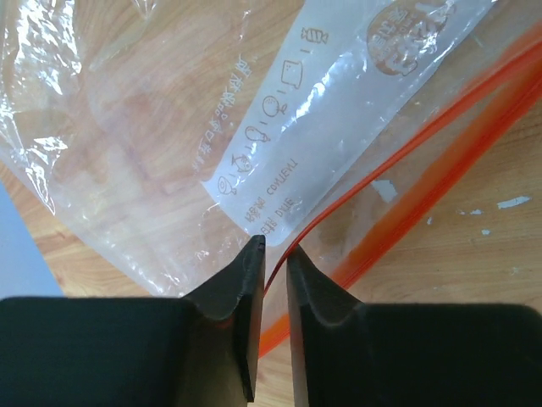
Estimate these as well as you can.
The camera is separated from point column 245, row 34 by 138 mm.
Straight-line distance, point column 383, row 238 to point column 245, row 34: 102 mm.
From the lens, point column 411, row 183 is about 120 mm away.
Along the camera's viewing axis, point column 397, row 130 is 116 mm out.
The actual distance between point column 282, row 246 and point column 411, row 183 is close to 73 mm.
